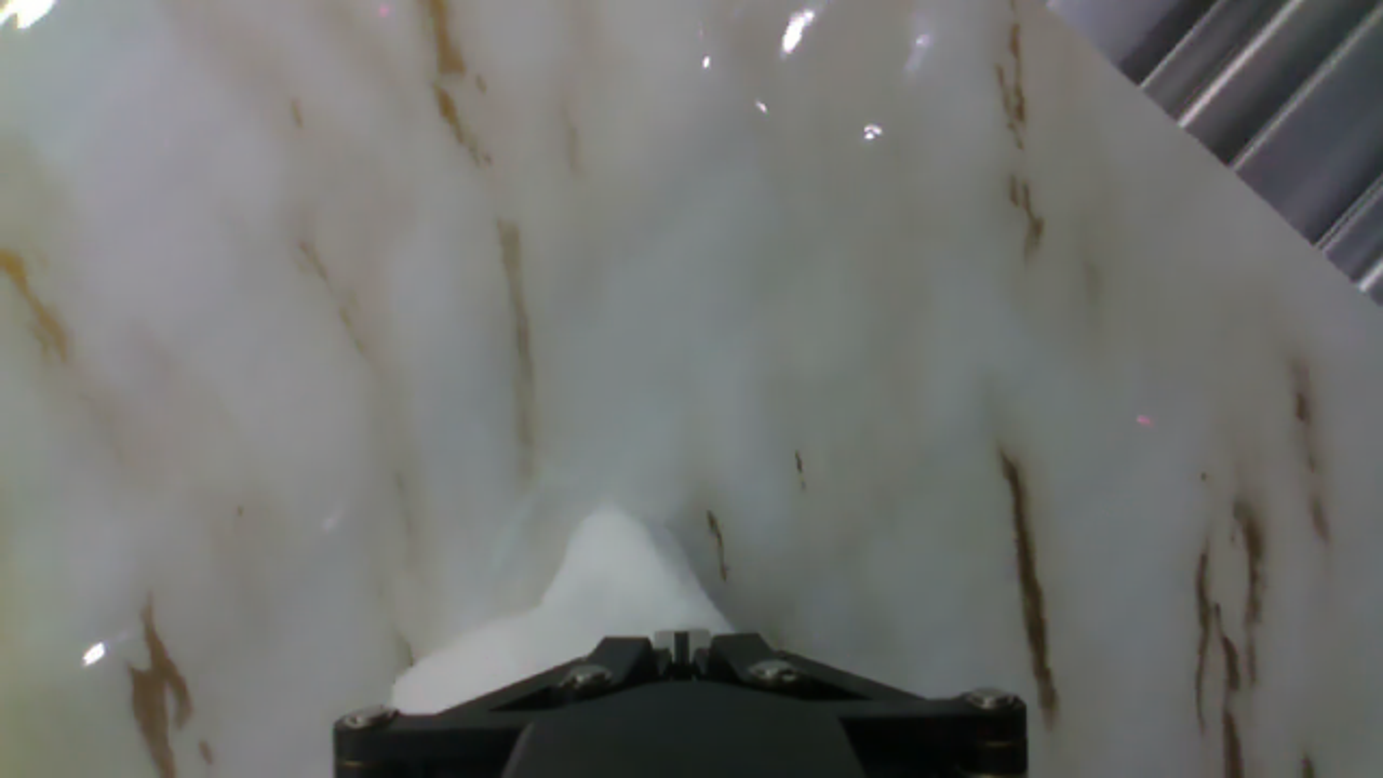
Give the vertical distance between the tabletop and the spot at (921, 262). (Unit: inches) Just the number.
0.0
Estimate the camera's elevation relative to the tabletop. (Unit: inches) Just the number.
12.2
